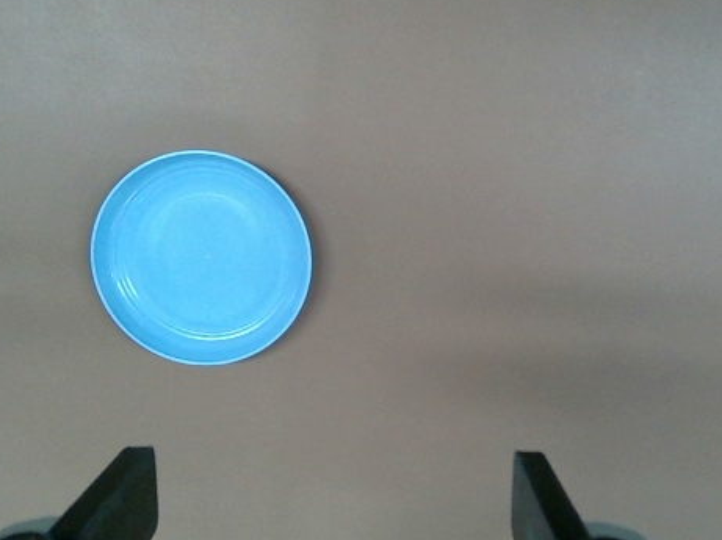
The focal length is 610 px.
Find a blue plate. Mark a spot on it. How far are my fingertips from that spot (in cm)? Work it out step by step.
Where the fingertips would meet: pixel (339, 462), depth ≈ 16.4 cm
Blue plate: pixel (199, 243), depth ≈ 56.4 cm
Forward = object depth - fingertip depth = 56.4 - 16.4 = 40.0 cm
Right of the fingertips ≈ -15.7 cm
Down from the fingertips ≈ -5.8 cm
Total distance = √(forward² + right² + down²) = √(40.0² + (-15.7)² + (-5.8)²) = 43.4 cm
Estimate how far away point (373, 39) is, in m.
0.546
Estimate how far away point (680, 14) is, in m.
0.551
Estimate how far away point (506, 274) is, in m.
0.585
